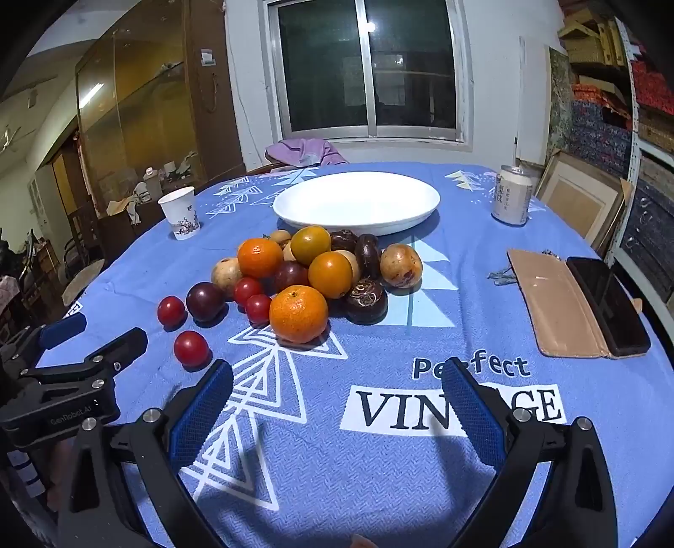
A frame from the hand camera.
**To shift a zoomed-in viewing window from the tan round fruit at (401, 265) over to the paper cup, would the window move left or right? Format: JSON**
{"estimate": "left"}

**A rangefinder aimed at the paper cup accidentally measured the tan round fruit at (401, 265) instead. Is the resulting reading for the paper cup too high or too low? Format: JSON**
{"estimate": "too low"}

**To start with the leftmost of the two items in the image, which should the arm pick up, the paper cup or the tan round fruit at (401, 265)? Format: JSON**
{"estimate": "the paper cup"}

